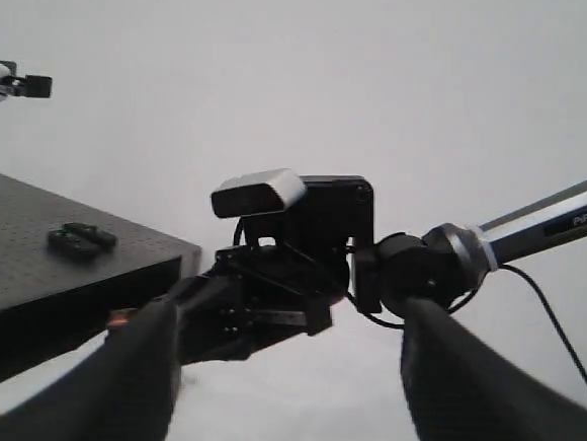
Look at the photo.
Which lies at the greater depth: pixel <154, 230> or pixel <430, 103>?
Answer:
Pixel <154, 230>.
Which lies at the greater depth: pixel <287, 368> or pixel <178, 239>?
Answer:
Pixel <178, 239>.
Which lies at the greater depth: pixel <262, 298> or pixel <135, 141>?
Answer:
Pixel <135, 141>.
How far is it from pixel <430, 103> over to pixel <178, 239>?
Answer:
21.2 inches.
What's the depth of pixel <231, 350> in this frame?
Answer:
13.9 inches.
